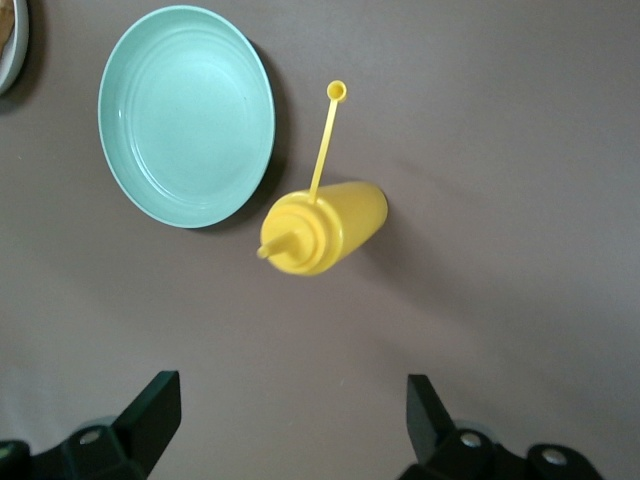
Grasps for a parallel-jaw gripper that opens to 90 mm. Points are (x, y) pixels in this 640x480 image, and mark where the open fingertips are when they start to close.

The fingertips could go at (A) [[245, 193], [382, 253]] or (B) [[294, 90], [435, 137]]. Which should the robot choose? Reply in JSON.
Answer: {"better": "A", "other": "off_balance"}

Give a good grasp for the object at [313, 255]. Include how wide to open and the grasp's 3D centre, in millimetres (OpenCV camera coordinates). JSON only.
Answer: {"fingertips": [[256, 172], [365, 286]], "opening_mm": 88, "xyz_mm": [-7, -8, 216]}

